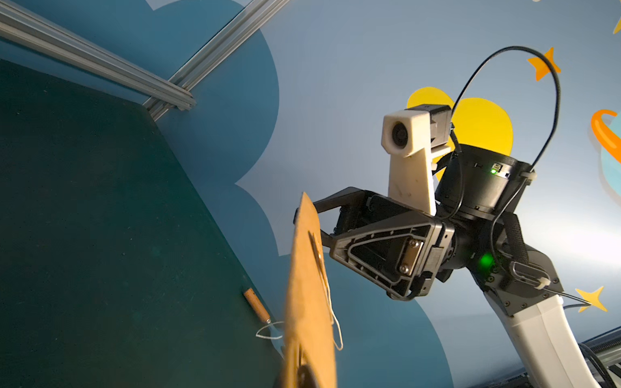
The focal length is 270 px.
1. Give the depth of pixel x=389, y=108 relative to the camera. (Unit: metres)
0.63
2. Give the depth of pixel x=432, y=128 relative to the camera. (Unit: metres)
0.24
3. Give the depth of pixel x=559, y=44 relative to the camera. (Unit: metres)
0.59
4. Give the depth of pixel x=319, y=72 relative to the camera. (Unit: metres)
0.64
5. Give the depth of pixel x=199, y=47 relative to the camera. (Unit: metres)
0.61
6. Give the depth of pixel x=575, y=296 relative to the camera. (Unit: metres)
0.63
